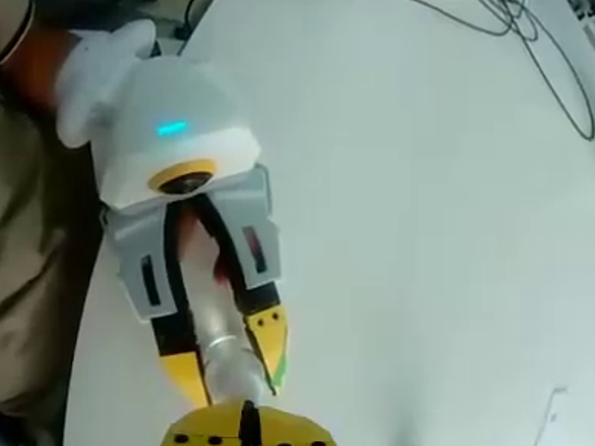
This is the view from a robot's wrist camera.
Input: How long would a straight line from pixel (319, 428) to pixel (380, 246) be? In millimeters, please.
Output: 204 millimeters
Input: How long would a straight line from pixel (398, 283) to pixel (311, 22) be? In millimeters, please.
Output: 278 millimeters
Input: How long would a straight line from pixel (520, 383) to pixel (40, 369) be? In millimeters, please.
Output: 515 millimeters
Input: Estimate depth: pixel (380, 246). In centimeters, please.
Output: 27.1 centimeters
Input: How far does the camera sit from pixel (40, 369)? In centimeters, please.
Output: 20.0 centimeters
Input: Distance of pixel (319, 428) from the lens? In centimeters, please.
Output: 8.1 centimeters
